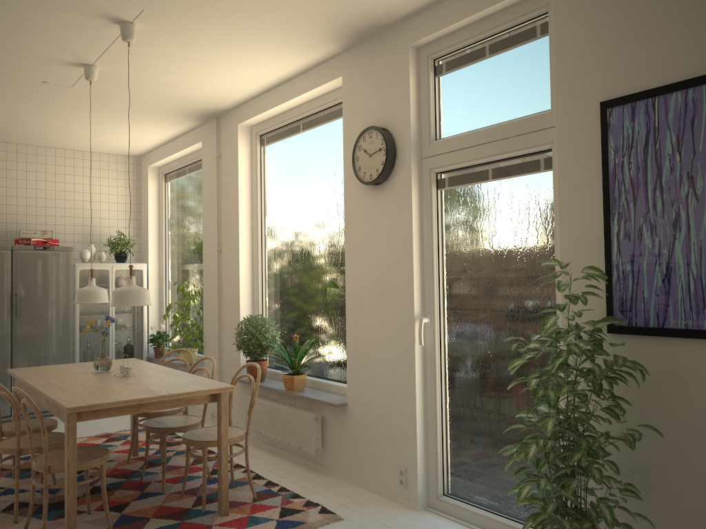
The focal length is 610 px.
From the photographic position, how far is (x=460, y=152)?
3.42 m

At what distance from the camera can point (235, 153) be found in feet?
17.9

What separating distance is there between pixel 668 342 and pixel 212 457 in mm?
2544

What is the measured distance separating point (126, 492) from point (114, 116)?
3364mm

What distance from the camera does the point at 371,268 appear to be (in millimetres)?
3908

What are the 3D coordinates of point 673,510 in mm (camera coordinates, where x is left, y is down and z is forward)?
(-1263, 985, 2407)

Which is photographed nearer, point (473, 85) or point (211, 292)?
point (473, 85)

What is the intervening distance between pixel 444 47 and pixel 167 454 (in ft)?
11.8

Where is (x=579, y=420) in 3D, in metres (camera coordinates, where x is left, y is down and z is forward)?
(-0.88, 0.63, 2.38)

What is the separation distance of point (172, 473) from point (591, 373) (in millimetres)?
3163

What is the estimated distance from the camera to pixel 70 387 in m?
3.53

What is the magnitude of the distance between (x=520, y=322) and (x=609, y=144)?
1000 millimetres

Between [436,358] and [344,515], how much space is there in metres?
1.04

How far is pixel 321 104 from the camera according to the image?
4619 millimetres

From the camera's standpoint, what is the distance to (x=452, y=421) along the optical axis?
3.50 m

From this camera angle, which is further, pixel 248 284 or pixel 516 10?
pixel 248 284

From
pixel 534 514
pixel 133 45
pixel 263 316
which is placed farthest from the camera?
pixel 263 316

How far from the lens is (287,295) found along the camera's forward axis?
16.6 feet

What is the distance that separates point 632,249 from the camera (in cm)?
253

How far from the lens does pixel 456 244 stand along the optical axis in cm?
349

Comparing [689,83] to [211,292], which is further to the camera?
[211,292]

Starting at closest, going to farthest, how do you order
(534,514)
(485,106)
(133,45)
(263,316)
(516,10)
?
(534,514) < (516,10) < (485,106) < (133,45) < (263,316)

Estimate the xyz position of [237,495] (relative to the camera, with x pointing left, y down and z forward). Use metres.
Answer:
(0.73, 1.49, 3.85)
